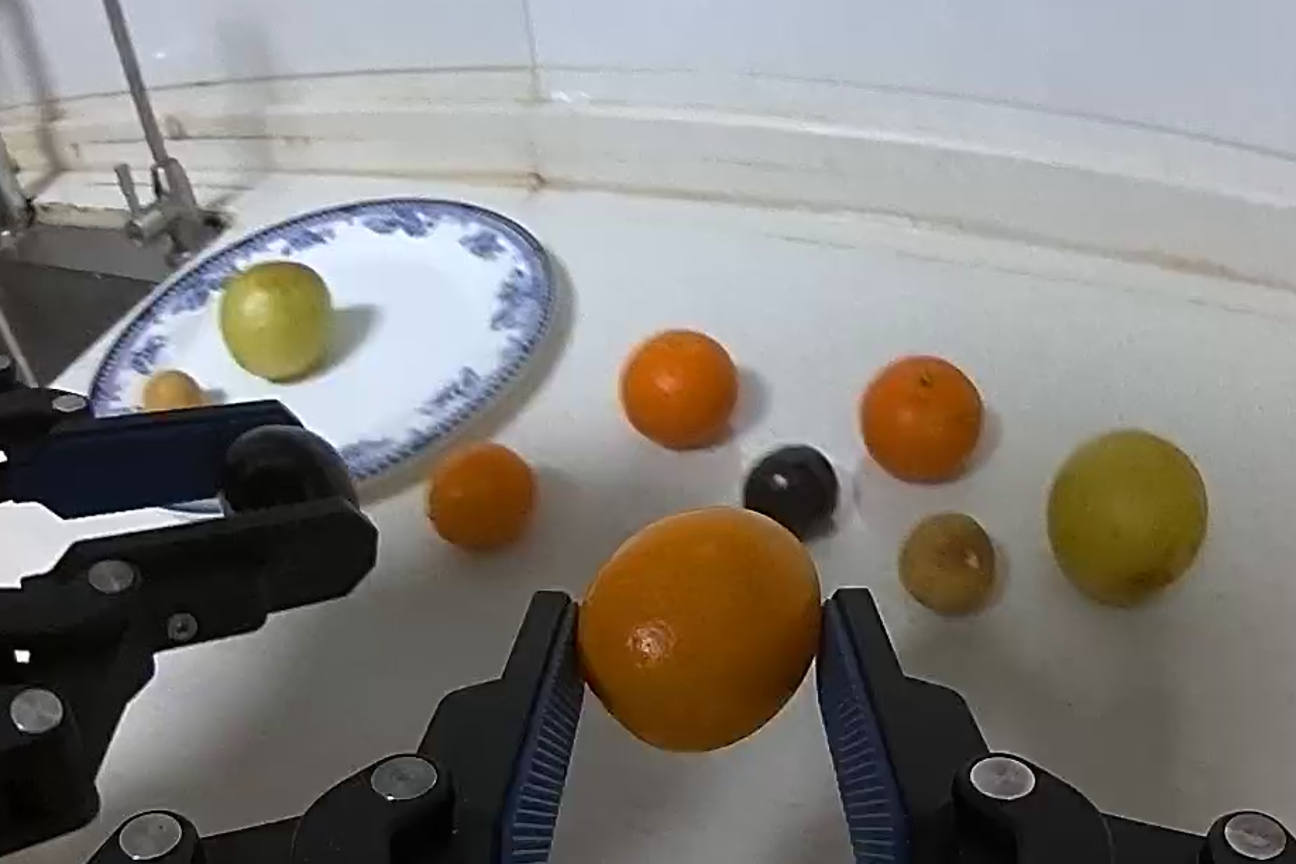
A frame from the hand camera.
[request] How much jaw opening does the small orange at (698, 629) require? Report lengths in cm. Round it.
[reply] Probably around 3 cm.
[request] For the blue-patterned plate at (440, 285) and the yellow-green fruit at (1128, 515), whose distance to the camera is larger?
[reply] The blue-patterned plate, it's more distant.
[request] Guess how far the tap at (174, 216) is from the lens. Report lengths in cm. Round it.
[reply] I'd say 46 cm.
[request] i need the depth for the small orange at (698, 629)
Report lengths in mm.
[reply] About 106 mm.
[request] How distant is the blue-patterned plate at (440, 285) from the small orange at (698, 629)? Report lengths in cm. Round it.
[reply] About 31 cm, straight-line.
